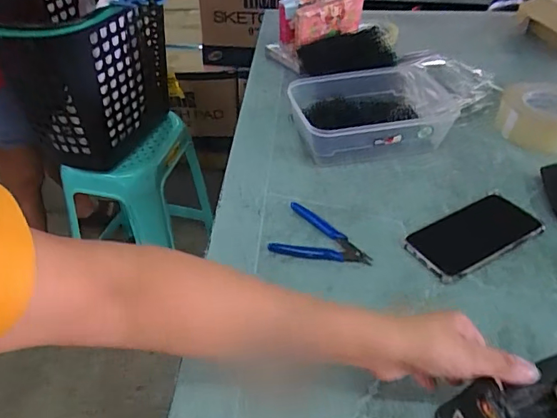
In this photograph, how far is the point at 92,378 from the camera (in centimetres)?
135.1

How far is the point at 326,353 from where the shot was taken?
355 millimetres

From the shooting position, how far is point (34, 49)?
0.969 metres

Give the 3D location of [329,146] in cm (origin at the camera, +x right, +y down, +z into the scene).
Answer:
(7.4, -9.2, 70.9)

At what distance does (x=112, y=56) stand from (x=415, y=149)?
670 millimetres

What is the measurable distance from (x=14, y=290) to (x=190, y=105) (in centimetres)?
177.9

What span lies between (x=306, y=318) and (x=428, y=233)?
1.065 feet

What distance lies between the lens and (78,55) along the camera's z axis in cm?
95.5

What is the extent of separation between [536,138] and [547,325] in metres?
0.345

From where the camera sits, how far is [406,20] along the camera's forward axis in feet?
3.895

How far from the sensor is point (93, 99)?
1035 millimetres

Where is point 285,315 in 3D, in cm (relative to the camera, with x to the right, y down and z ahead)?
(0.4, 7.8, 34.9)

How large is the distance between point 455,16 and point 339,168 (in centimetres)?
70.3

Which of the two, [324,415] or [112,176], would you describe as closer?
[324,415]

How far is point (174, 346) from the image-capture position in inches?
12.99

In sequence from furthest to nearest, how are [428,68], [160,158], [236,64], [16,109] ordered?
[236,64]
[160,158]
[16,109]
[428,68]

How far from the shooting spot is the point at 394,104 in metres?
0.865

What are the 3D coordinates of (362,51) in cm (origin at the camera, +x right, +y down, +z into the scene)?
(16.6, -31.4, 96.4)

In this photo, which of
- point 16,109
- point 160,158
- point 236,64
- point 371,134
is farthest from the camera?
point 236,64

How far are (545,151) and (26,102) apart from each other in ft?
3.485

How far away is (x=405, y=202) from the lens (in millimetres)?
686

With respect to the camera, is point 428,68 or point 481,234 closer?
point 481,234

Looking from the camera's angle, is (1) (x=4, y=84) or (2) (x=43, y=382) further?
(2) (x=43, y=382)
